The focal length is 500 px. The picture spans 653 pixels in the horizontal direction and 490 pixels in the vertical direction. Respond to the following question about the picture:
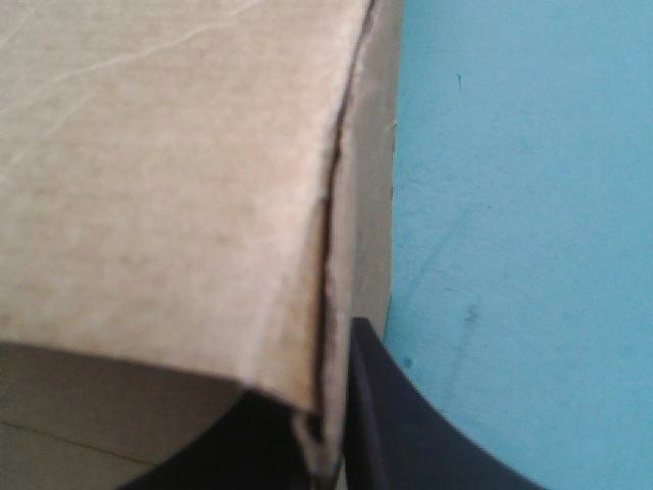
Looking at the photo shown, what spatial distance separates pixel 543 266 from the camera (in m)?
0.25

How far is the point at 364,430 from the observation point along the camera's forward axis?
0.07 m

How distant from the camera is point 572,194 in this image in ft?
0.87

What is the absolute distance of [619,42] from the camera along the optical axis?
0.30 metres

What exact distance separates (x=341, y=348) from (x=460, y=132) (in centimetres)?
21.7

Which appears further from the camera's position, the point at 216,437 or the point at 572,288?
the point at 572,288

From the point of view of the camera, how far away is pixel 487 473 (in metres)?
0.06

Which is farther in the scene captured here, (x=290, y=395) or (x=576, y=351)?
(x=576, y=351)

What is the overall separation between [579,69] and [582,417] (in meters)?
0.19

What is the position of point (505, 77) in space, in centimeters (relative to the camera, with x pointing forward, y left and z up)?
(30.2, -10.7, 8.6)

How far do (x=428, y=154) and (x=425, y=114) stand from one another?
2.7cm

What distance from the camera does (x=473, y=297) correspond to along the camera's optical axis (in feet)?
0.82

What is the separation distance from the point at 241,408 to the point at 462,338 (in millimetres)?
185

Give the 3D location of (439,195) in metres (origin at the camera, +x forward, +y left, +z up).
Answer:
(0.275, -0.062, 0.014)

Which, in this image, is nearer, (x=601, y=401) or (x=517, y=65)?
(x=601, y=401)

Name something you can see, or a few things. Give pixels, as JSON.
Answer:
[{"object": "board", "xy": [173, 175]}]

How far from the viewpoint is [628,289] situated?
243mm

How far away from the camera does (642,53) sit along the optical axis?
0.30 metres
